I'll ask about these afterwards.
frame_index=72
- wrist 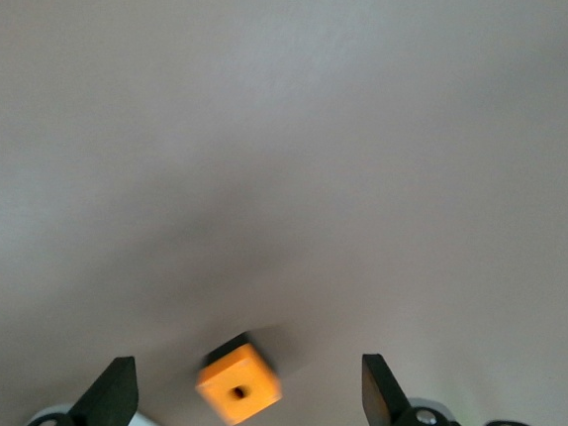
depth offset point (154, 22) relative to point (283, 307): -10 cm
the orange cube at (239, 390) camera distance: 49 cm
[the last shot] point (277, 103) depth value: 45 cm
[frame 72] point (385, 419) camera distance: 12 cm
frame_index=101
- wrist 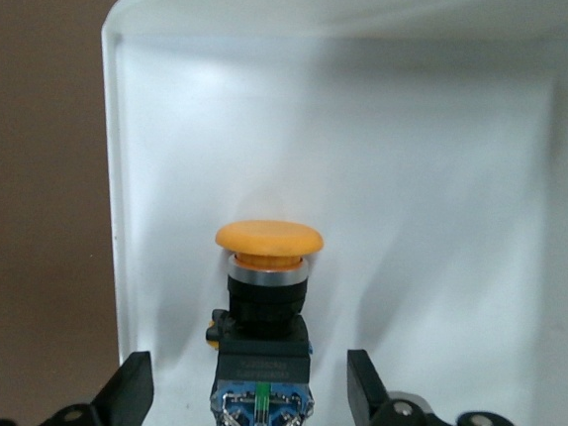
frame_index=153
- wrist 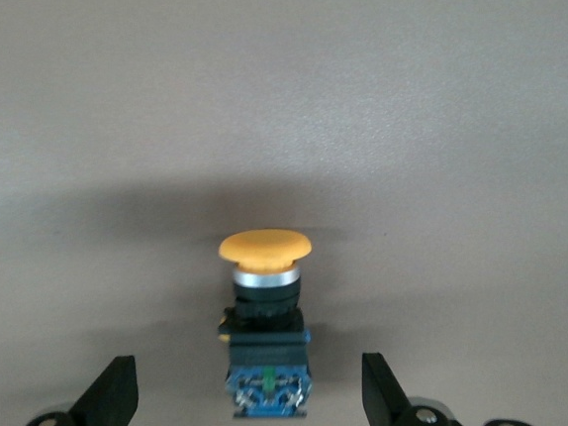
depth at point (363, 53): 17 cm
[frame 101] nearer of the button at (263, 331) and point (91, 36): the button at (263, 331)
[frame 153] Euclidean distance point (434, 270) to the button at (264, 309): 8 cm
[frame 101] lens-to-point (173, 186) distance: 17 cm
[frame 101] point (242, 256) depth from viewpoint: 16 cm
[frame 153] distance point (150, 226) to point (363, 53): 12 cm
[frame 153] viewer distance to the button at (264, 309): 16 cm
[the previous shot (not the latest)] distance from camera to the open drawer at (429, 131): 18 cm
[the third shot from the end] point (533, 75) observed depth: 47 cm
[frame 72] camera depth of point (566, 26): 45 cm
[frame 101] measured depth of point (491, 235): 18 cm
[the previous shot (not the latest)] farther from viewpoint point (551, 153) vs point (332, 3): point (551, 153)
